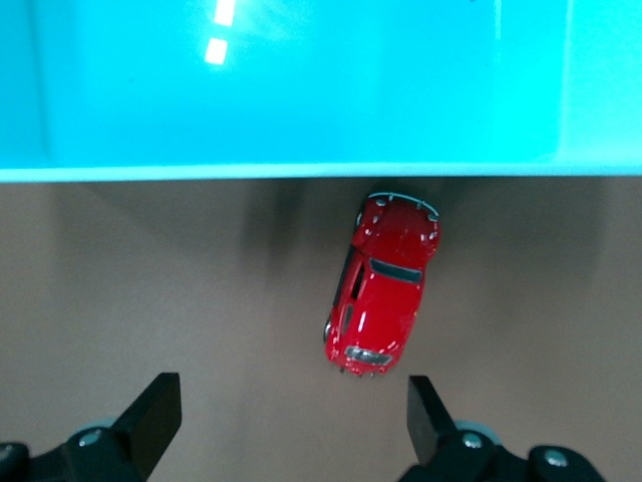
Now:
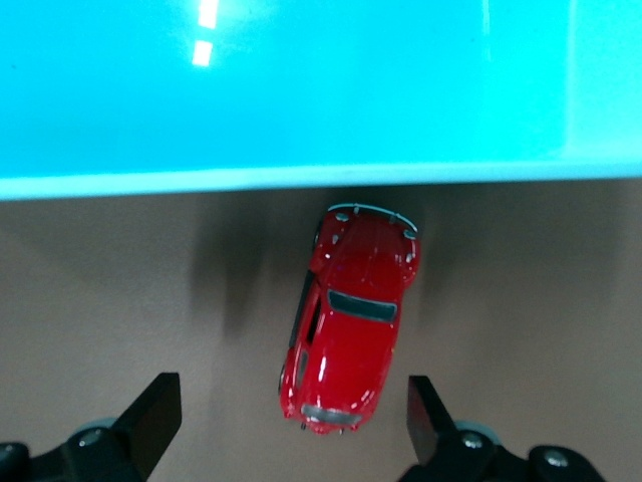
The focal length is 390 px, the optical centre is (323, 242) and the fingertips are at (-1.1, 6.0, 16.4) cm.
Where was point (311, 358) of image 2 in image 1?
[355, 310]
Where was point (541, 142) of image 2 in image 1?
[538, 147]
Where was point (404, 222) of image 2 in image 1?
[428, 208]
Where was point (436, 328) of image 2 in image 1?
[451, 295]
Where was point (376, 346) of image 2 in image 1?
[405, 302]
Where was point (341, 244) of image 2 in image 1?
[380, 224]
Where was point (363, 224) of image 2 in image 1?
[396, 209]
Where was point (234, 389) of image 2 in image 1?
[283, 336]
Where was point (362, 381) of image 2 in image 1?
[393, 330]
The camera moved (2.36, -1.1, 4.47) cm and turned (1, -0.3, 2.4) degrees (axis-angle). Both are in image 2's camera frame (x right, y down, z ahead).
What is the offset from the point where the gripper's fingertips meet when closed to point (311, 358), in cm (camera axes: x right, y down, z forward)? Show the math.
In image 1: (355, 310)
Lens distortion: small
With the camera's turn undone = (355, 310) rotated by (-1, 0.3, -2.4) degrees = (360, 316)
Disparity in x = 360 − 311 = 49 px
Pixels from centre = 360 − 323 = 37 px
Depth = (focal length × move right − pixels from centre × move ahead) / disparity = (390 × 2.36 − 37 × 4.47) / 49 = (920.4 − 165.39) / 49 = 755.01 / 49 = 15.4 cm
Right of the camera = (x − centre x) × depth / focal length = (311 − 323) × 15.4 / 390 = -0.5 cm
Down from the camera = (y − centre y) × depth / focal length = (358 − 242) × 15.4 / 390 = 4.6 cm
Offset = (right, down, depth) − fingertips = (-0.5, 4.6, 15.4) − (-1.1, 6.0, 16.4) = (0.6, -1.4, -1.0) cm
Would the fingertips close on that exact spot? maybe
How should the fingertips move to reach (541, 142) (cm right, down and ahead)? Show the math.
In image 1: (538, 147)
Lens distortion: small
With the camera's turn undone = (538, 147) rotated by (-1, 0.3, -2.4) degrees = (536, 145)
Disparity in x = 536 − 541 = -5 px, too small to triangulate
Depth ≈ 19.0 cm
Right of the camera ≈ 10.7 cm
Down from the camera ≈ -5.0 cm
Offset = (right, down, depth) − fingertips = (10.7, -5.0, 19.0) − (-1.1, 6.0, 16.4) = (11.8, -11.0, 2.6) cm
Would the fingertips close on that exact spot? no
